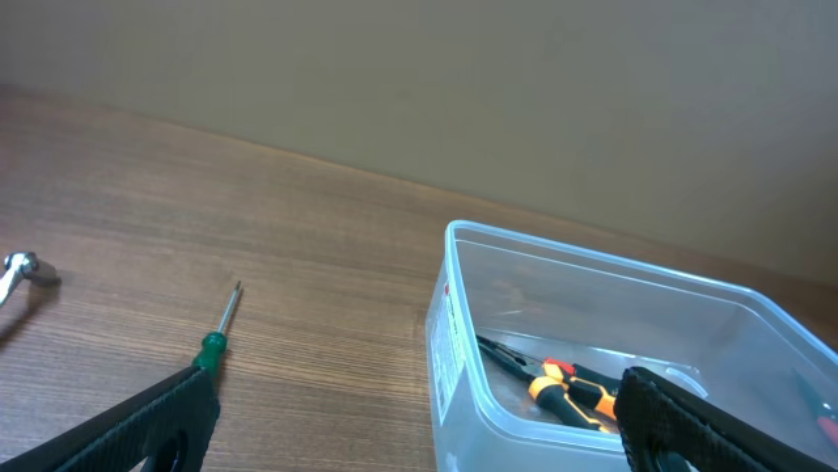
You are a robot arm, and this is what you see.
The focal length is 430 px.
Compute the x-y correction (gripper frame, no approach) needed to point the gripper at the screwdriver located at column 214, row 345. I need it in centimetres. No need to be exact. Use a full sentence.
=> To line the gripper up with the screwdriver located at column 214, row 345 in its own frame, it should move 13 cm to the left and 11 cm down.
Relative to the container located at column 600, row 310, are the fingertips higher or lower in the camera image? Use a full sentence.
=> The fingertips are lower in the camera image.
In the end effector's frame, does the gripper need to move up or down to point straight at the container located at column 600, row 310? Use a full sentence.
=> In the end effector's frame, the vertical direction toward the container located at column 600, row 310 is down.
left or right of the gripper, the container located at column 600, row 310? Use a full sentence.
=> The container located at column 600, row 310 is positioned to the gripper's right.
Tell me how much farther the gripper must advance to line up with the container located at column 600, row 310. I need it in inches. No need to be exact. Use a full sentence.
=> The forward distance from the fingertips along the approach axis to the container located at column 600, row 310 is 10 in.
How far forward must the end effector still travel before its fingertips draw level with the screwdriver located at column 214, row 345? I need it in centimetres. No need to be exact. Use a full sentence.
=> The remaining forward travel before the fingers are even with the screwdriver located at column 214, row 345 is 15 cm.
